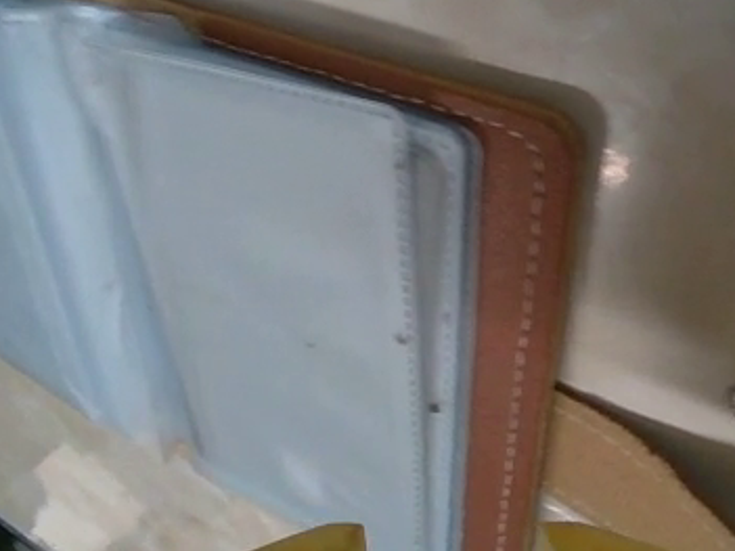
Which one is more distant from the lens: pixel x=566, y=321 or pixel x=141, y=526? pixel x=141, y=526
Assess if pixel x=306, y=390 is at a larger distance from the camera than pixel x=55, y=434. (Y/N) N
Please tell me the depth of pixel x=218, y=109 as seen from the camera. 11.0 centimetres
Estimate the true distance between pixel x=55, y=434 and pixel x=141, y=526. 3.7 centimetres
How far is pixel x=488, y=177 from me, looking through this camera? 9.5 centimetres
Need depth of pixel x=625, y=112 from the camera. 8.6 centimetres
